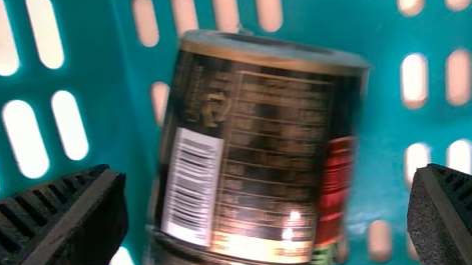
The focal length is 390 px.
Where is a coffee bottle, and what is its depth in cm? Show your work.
Location: (251, 172)
Edges: (151, 201), (338, 233)
Span in the image = sqrt((338 - 151)**2 + (233 - 201)**2) = 190 px
Physical span ~ 5.4 cm
Distance from the camera = focal length * physical span / span in the image = 390 * 5.4 / 190 = 11.1 cm
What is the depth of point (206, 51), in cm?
10.2
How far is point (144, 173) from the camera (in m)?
0.181
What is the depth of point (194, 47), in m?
0.104
